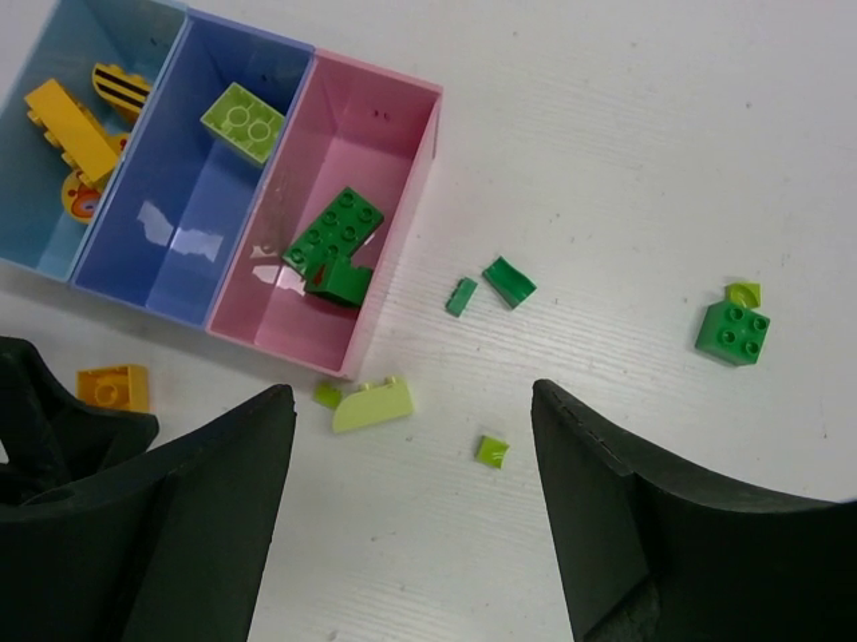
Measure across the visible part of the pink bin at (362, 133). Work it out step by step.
Actual size ≈ 17.9 cm
Edge pixels: (280, 356), (381, 70)
Size in pixels = √((381 − 280)² + (356 − 70)²) = 303 px
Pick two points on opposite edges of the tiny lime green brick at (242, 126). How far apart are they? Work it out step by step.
Actual size ≈ 3.3 cm
Edge pixels: (230, 144), (261, 100)
Size in pixels = √((261 − 230)² + (144 − 100)²) = 54 px
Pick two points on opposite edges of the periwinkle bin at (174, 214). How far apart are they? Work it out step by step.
Actual size ≈ 17.7 cm
Edge pixels: (136, 306), (250, 28)
Size in pixels = √((250 − 136)² + (306 − 28)²) = 300 px
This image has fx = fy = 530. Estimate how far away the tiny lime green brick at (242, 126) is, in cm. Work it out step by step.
Distance = focal length × actual size / size in pixels = 530 × 3.3 / 54 = 32.4 cm
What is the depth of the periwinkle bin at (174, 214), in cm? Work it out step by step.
Distance = focal length × actual size / size in pixels = 530 × 17.7 / 300 = 31.3 cm
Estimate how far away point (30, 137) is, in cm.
30.1
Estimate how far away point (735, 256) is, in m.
0.357
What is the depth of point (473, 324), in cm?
34.4
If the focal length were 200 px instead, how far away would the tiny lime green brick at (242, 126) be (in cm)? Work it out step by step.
Distance = focal length × actual size / size in pixels = 200 × 3.3 / 54 = 12.2 cm
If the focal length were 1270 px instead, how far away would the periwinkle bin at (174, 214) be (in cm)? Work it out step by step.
Distance = focal length × actual size / size in pixels = 1270 × 17.7 / 300 = 74.9 cm
